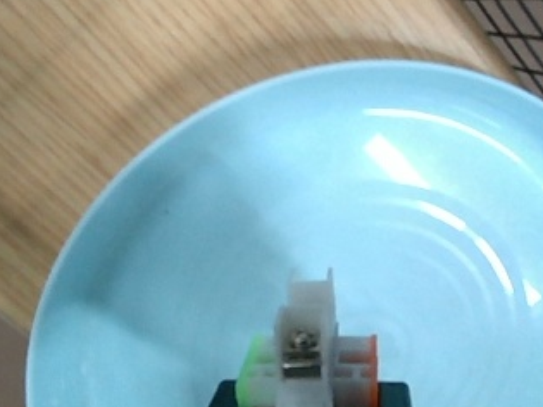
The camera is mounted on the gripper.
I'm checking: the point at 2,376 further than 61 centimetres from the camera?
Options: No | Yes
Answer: No
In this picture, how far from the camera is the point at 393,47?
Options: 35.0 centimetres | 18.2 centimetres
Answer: 18.2 centimetres
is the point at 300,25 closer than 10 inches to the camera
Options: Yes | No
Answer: Yes
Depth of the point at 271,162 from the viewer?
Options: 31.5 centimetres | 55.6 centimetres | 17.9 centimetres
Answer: 17.9 centimetres
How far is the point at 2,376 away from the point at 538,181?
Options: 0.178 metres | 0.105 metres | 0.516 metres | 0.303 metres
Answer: 0.303 metres
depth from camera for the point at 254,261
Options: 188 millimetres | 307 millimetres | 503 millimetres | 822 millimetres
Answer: 188 millimetres
